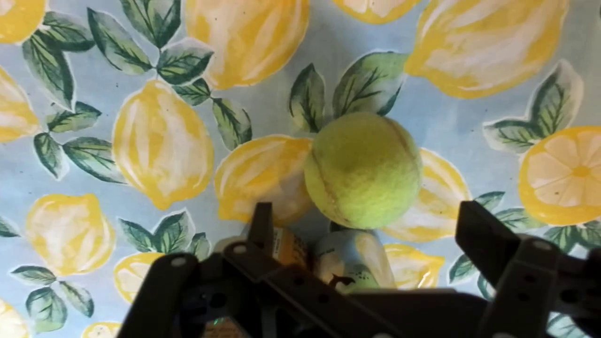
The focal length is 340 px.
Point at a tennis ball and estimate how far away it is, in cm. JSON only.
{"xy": [364, 160], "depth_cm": 16.4}
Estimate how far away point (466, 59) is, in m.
0.20
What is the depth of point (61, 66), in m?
0.22
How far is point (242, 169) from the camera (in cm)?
24.0
